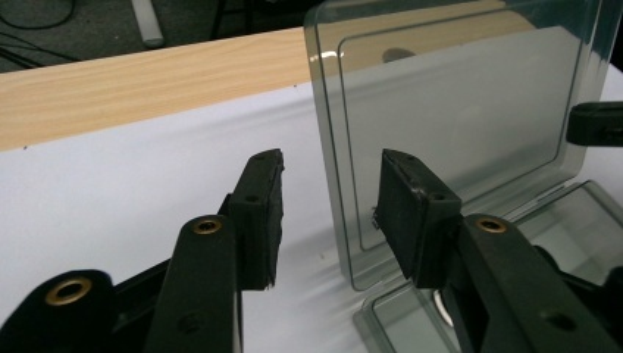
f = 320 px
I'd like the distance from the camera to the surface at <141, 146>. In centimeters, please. 22.6 cm
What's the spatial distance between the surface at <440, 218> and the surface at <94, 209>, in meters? 0.205 m
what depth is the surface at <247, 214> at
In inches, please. 3.1 in
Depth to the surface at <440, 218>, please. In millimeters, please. 79 mm
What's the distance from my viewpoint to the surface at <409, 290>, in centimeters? 20.4 cm
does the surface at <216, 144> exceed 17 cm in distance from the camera yes
